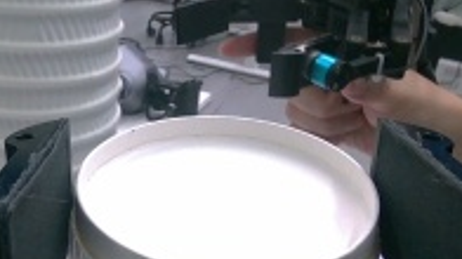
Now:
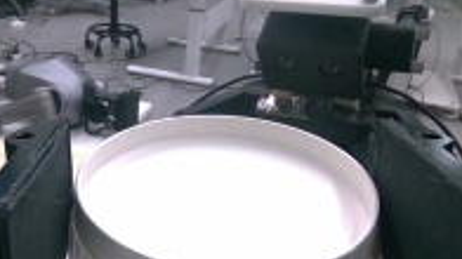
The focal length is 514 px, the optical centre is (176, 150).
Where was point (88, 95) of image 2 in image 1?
[151, 82]
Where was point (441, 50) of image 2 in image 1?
out of view
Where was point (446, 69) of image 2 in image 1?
out of view
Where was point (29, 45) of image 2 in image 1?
hidden
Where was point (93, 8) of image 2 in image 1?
out of view
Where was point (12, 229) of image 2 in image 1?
on the gripper
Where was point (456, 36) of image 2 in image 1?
out of view
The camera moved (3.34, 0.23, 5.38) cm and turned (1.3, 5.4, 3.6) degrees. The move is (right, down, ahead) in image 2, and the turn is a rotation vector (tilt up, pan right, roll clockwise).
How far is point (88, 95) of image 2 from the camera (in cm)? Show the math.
In image 1: (151, 82)
Lens distortion: small
With the camera's turn undone = (151, 82) rotated by (-1.3, -5.4, -3.6) degrees = (98, 96)
Parallax in x = 98 − 88 = 10 px
Pixels from centre = 98 − 176 = -78 px
Depth = (focal length × move right − pixels from centre × move ahead) / parallax = (514 × 3.34 − (-78) × 5.38) / 10 = (1716.76 − (-419.64)) / 10 = 2136.4 / 10 = 213.6 cm
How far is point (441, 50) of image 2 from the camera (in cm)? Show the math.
In image 1: out of view, so can't triangulate
Estimated depth ≈ 324.6 cm
